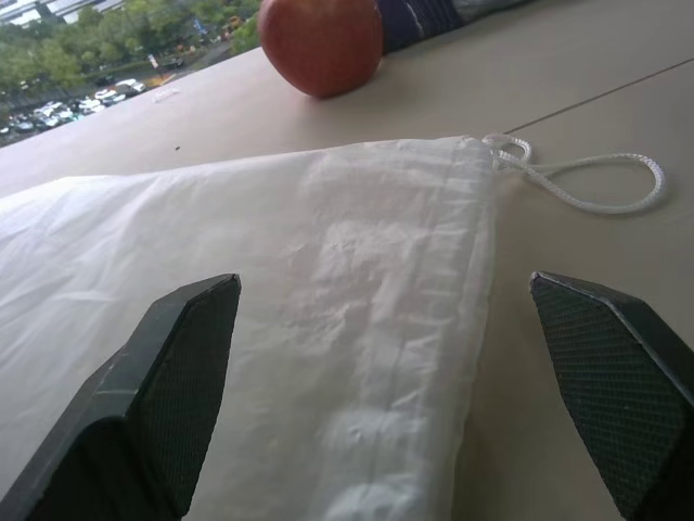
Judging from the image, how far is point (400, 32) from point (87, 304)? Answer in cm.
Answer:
Roughly 31.6 cm.
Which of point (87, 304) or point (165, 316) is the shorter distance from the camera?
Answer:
Point (165, 316).
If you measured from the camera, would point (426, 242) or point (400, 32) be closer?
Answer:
Point (426, 242).
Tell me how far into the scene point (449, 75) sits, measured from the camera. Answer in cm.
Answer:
Roughly 29.4 cm.
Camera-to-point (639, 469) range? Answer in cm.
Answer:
Roughly 6.5 cm.
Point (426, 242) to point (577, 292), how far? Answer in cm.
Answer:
Roughly 5.9 cm.
